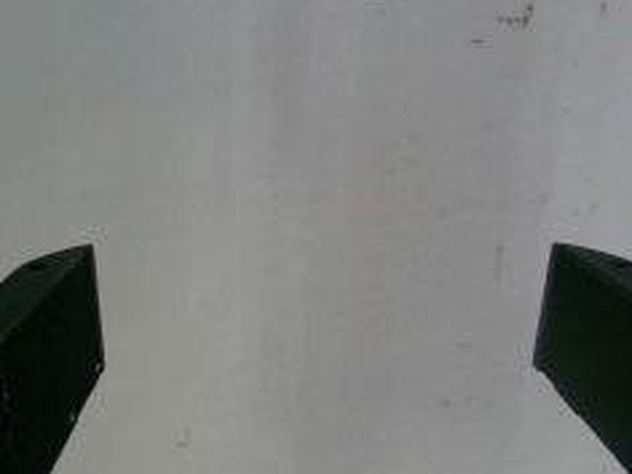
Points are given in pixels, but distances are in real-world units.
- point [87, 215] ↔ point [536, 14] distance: 19.4 centimetres
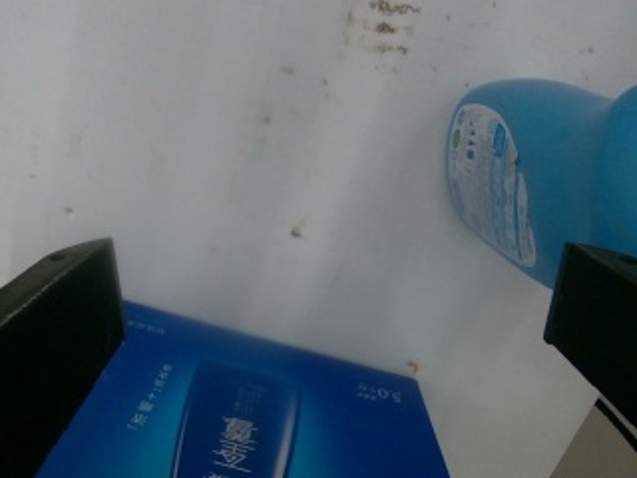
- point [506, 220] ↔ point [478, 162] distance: 3.8 centimetres
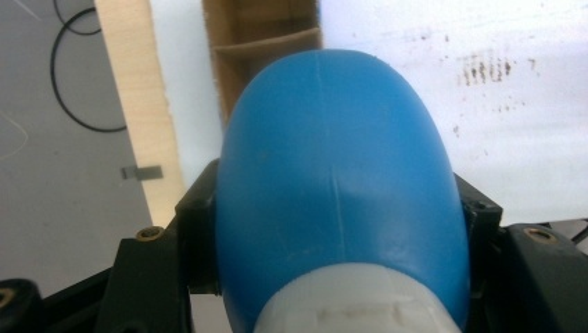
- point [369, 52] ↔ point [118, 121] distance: 106.9 centimetres
